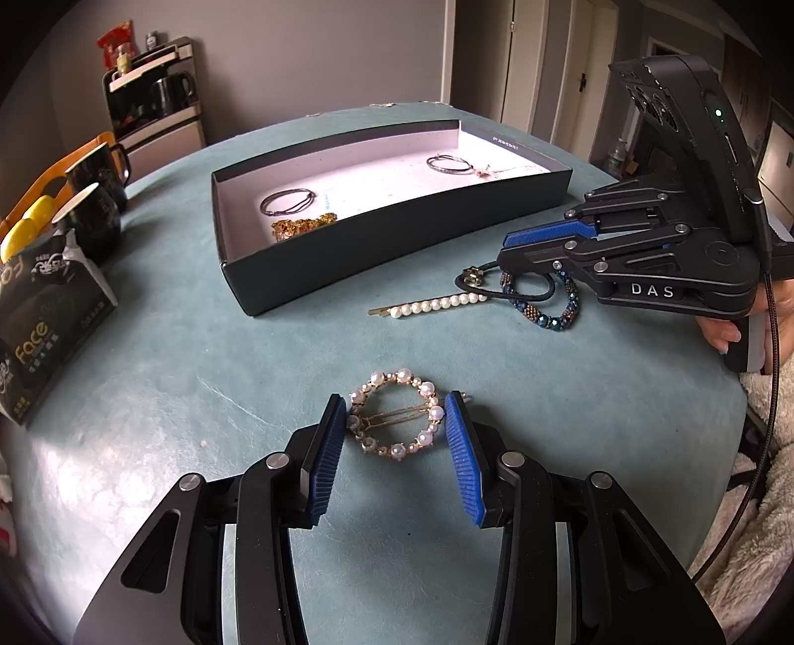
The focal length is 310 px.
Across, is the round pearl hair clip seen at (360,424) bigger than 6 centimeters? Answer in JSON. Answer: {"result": false}
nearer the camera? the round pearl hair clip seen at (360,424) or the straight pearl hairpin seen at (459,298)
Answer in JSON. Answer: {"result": "round pearl hair clip"}
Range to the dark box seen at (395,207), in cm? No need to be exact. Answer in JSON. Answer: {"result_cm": 16}
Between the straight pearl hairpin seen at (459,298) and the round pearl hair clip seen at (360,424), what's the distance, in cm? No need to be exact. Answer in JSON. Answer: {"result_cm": 9}
